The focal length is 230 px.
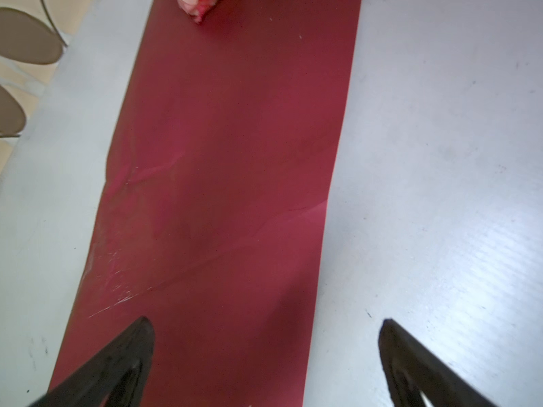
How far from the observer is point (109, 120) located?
0.972ft

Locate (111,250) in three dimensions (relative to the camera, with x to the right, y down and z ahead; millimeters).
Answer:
(-184, 51, 256)

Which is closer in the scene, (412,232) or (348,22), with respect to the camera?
(412,232)

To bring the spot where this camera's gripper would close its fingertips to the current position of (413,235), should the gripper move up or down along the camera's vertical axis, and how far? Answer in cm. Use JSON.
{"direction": "up", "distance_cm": 2.9}

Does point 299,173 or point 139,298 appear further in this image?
point 139,298

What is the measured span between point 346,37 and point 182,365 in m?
0.32

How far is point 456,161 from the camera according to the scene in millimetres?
167

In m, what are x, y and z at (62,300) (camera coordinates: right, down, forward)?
(-0.254, 0.111, 0.269)

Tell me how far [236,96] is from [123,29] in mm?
235

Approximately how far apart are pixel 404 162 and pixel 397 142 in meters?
0.02

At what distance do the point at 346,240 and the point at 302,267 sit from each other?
41 millimetres

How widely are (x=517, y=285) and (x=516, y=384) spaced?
0.05 meters

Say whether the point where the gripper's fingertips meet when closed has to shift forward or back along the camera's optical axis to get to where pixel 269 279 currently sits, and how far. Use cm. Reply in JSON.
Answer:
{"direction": "forward", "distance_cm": 10.0}

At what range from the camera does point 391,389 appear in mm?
85

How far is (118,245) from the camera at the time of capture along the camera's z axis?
0.832 feet

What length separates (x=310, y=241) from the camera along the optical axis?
189 millimetres

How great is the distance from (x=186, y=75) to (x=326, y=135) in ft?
0.59

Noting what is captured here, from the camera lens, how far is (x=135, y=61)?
29.6 centimetres

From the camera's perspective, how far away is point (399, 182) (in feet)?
0.58

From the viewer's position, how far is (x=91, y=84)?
1.056 feet

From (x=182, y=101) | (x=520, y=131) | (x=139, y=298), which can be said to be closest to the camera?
(x=520, y=131)

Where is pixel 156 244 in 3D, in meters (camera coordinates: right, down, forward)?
(-0.121, 0.041, 0.237)

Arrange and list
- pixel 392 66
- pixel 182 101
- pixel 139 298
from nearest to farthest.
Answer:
1. pixel 392 66
2. pixel 139 298
3. pixel 182 101

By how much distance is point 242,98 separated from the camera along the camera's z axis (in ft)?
0.76

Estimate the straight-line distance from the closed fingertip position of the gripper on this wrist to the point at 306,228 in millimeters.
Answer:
107

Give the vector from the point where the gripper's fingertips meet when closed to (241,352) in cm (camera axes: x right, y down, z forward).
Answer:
(-2.2, 6.7, 9.7)

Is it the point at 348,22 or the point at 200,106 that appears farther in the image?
the point at 200,106
